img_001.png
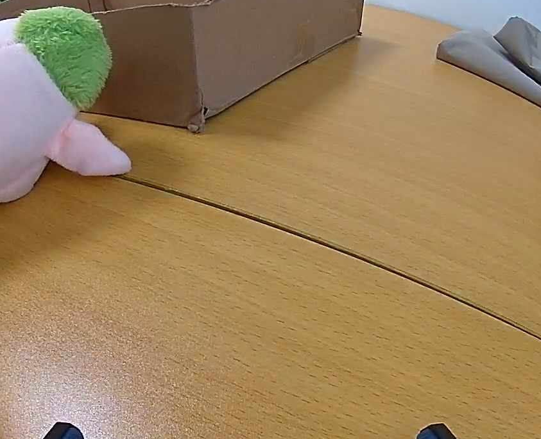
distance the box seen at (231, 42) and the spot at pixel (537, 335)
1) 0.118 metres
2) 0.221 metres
2)
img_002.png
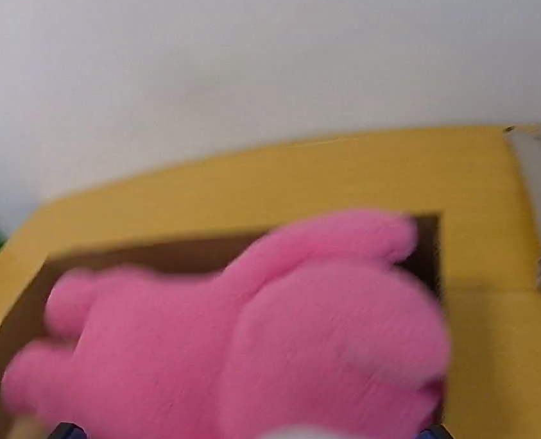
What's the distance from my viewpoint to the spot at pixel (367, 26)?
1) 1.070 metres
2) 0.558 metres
2)
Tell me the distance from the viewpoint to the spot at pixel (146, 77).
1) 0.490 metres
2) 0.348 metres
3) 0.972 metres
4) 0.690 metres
4)
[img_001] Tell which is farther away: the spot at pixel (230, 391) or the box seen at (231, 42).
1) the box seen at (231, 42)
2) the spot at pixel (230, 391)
1)
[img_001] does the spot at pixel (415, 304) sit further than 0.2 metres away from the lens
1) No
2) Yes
1)
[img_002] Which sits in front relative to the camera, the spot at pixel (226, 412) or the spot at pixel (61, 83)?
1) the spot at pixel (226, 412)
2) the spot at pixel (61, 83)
1)
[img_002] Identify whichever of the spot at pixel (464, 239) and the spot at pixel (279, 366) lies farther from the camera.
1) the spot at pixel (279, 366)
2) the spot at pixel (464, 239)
2)
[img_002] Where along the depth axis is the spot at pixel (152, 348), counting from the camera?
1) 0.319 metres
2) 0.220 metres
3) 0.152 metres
2)
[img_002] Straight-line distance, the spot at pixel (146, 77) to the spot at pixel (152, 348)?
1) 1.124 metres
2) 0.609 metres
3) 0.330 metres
2)
